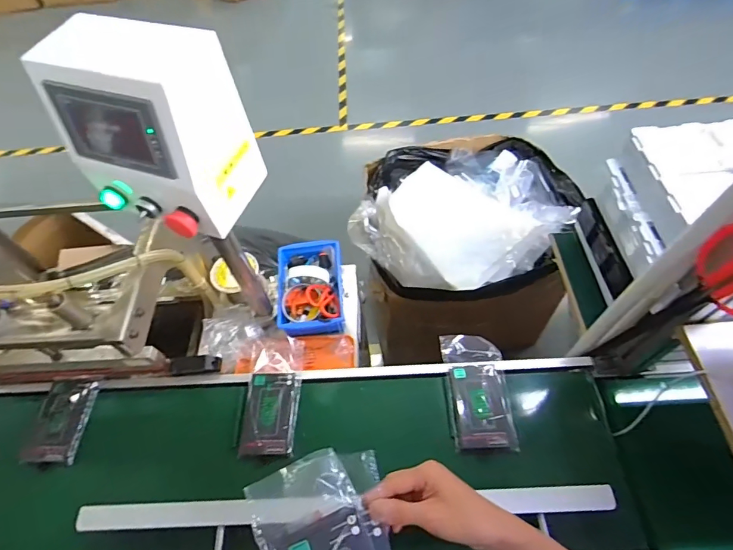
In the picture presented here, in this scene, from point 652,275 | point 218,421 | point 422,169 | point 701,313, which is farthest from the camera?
point 422,169

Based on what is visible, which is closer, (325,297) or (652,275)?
(652,275)

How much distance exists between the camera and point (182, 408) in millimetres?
751

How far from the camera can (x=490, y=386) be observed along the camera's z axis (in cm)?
71.2

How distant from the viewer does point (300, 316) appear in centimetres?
88.3

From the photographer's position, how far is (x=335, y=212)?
2.530 meters

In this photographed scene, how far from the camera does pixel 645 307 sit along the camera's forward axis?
0.662 m

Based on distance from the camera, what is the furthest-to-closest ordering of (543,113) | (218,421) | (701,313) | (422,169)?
(543,113) → (422,169) → (218,421) → (701,313)

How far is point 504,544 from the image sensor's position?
399 mm

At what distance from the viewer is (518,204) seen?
47.69 inches

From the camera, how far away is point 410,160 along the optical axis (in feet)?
4.302

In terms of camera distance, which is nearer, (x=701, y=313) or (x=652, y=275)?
(x=701, y=313)

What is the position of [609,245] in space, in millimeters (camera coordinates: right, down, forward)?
(466, -57, 822)

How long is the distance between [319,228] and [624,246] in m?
1.990

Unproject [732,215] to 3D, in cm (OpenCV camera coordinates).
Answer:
(40.1, -6.6, 47.0)

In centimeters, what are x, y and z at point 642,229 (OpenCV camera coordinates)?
(44.9, -7.4, 70.0)

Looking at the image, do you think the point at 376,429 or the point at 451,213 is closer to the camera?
the point at 376,429

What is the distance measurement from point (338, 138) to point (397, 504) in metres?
2.111

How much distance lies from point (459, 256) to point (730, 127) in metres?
0.559

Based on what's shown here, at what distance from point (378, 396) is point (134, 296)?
1.516 feet

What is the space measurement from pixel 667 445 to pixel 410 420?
43.9 cm

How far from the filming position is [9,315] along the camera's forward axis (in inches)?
24.57

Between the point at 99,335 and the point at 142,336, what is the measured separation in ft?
0.184
